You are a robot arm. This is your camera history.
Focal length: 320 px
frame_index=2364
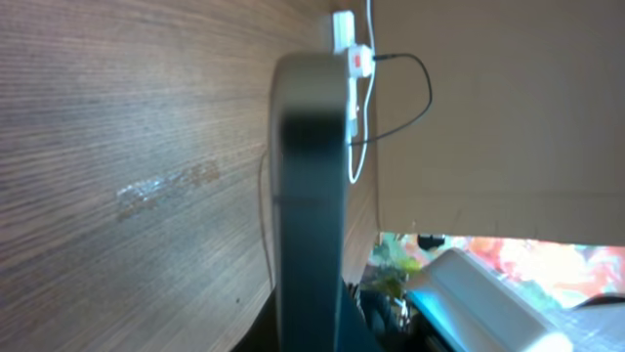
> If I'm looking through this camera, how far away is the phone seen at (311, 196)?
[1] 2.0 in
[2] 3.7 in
[1]
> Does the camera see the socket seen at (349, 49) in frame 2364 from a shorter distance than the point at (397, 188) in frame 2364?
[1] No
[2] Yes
[2]
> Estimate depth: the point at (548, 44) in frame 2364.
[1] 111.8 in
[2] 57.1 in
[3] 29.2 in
[3]
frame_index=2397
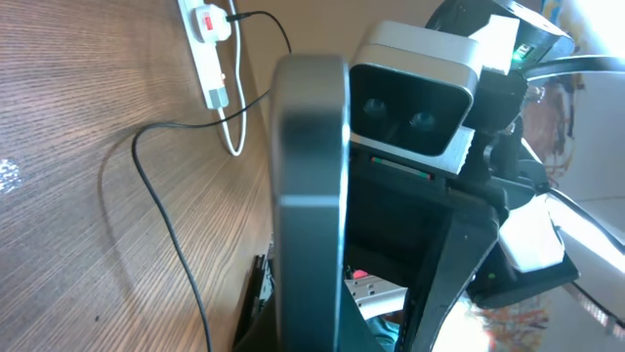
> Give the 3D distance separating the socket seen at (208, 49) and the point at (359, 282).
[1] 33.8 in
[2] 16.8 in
[2]
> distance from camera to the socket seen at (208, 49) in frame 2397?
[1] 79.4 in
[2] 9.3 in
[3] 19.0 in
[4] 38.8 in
[3]
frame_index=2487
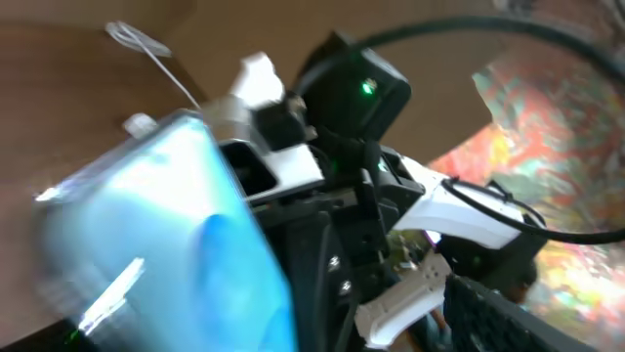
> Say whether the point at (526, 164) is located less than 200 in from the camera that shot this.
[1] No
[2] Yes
[2]
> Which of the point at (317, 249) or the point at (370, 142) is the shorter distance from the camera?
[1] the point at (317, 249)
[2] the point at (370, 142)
[1]
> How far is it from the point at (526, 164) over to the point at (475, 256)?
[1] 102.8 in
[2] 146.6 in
[1]
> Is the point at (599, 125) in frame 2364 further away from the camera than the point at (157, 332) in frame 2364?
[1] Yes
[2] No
[1]
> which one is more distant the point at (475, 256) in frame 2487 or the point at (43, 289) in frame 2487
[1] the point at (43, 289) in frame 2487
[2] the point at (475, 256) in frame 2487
[2]
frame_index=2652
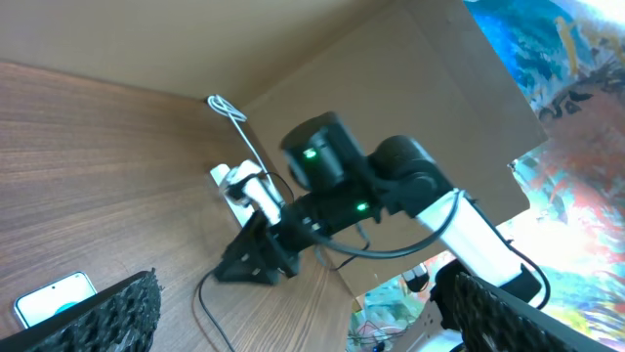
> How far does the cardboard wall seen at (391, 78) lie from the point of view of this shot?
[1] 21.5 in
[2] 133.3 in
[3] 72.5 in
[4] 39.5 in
[4]
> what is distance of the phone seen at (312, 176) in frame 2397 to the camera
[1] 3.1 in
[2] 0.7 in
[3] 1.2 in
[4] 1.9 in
[4]
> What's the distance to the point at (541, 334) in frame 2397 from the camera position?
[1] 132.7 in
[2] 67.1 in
[1]
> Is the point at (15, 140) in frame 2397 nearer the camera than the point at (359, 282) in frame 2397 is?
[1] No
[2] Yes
[2]
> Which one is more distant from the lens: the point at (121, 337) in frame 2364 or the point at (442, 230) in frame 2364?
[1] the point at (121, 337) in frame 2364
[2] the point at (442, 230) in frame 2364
[2]
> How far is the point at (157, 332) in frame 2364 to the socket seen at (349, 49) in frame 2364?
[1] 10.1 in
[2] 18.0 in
[2]
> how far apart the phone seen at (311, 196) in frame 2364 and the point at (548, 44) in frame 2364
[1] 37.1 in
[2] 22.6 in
[1]
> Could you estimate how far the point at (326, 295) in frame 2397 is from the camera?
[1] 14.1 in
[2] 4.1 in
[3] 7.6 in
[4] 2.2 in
[4]
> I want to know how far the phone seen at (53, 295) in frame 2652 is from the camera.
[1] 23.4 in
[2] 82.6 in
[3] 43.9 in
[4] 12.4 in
[4]
